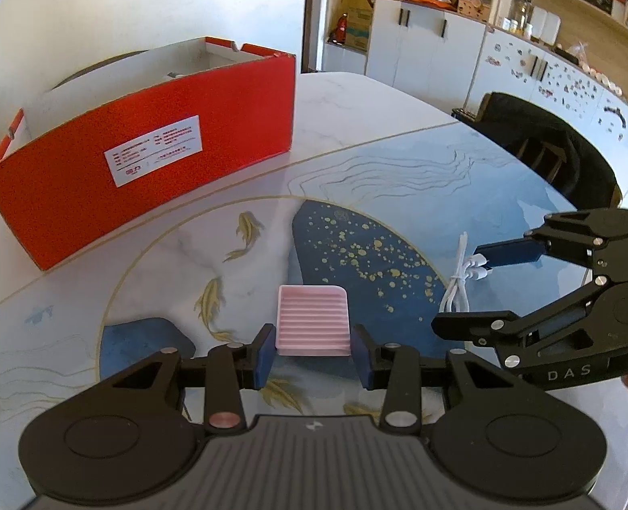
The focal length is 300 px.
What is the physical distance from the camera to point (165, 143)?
206mm

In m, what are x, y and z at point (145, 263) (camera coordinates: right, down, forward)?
(-0.127, 0.006, 0.202)

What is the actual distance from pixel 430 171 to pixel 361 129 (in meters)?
0.11

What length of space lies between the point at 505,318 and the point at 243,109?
24.7 centimetres

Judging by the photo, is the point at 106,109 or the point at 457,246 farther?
the point at 457,246

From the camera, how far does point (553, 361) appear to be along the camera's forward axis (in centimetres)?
8.6

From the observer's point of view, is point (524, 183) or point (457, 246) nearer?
point (457, 246)

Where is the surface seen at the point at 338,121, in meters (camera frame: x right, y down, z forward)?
(0.033, -0.178, 0.371)

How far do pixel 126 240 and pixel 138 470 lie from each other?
0.22 m

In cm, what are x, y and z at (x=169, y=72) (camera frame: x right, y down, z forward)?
(-19.7, -25.1, 32.0)

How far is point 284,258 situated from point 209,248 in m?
0.06

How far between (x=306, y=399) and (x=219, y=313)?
0.08 metres

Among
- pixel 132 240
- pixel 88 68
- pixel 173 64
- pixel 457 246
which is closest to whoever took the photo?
pixel 132 240

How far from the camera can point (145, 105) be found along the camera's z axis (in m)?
0.17

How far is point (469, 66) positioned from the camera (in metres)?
1.51

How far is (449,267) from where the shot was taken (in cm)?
22.0

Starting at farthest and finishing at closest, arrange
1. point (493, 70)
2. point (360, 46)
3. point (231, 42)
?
point (360, 46) → point (493, 70) → point (231, 42)

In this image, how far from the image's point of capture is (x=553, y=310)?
0.11 meters

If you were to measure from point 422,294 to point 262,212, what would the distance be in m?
0.14

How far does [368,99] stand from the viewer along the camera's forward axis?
441 millimetres

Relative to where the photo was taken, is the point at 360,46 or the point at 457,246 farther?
the point at 360,46

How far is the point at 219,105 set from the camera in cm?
21.5

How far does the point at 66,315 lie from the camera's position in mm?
164
